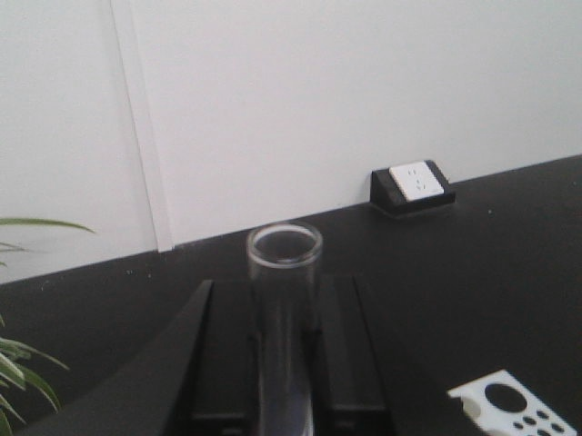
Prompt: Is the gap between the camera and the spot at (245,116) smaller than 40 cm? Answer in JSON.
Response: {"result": false}

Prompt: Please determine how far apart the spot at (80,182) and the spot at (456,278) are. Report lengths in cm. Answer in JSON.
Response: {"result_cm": 60}

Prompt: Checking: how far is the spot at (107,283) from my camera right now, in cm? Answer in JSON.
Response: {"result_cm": 71}

